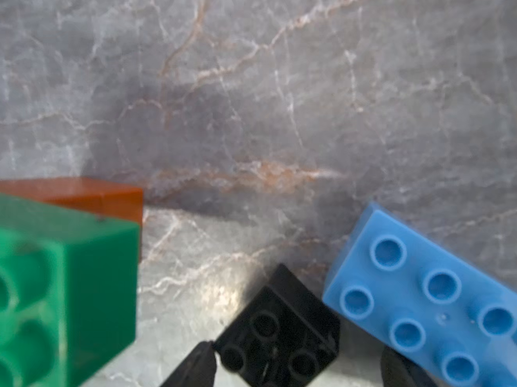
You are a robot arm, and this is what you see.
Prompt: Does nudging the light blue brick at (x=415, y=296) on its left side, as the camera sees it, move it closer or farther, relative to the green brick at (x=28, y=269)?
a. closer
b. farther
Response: b

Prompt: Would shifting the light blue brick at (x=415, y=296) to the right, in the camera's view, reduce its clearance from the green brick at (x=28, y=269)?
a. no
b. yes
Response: a

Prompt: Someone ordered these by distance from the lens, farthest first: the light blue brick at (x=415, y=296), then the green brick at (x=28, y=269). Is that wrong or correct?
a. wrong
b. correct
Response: b

